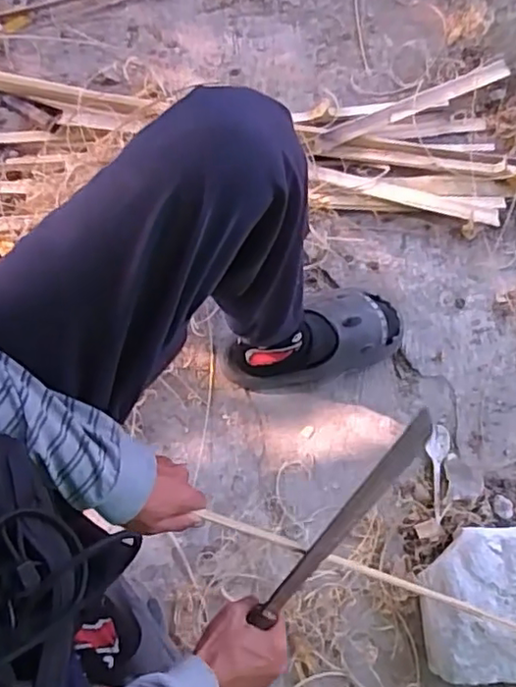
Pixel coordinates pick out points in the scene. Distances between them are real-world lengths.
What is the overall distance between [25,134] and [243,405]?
584 mm

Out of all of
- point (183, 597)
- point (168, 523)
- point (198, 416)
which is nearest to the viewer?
point (168, 523)

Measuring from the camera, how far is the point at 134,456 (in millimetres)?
543

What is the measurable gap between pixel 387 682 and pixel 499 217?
75.2 centimetres

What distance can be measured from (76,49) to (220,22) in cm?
27.0

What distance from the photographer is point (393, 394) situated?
97.6 cm

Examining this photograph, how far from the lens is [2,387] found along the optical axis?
0.491 meters

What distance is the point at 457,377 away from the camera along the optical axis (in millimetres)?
981

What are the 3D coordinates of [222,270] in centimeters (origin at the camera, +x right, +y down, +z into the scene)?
(-2.9, -5.8, 49.7)

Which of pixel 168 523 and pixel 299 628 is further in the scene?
pixel 299 628

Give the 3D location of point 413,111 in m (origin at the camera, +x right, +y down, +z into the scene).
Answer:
(0.264, -0.391, 1.072)

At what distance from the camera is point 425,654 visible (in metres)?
0.852

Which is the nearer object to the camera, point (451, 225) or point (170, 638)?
point (170, 638)

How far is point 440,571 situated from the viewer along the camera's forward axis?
32.56 inches

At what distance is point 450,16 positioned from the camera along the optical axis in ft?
3.851

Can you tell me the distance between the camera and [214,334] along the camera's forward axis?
971mm

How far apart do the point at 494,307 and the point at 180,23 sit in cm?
76.8

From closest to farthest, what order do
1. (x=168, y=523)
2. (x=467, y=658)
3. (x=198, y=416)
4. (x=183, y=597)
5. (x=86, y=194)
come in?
(x=86, y=194) → (x=168, y=523) → (x=467, y=658) → (x=183, y=597) → (x=198, y=416)

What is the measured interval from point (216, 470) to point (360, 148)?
588 mm

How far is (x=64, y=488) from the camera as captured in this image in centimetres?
50.9

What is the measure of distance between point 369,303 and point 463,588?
1.410 feet

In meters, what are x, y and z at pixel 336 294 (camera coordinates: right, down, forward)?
(0.125, -0.075, 0.974)

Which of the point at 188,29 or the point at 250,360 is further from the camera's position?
the point at 188,29
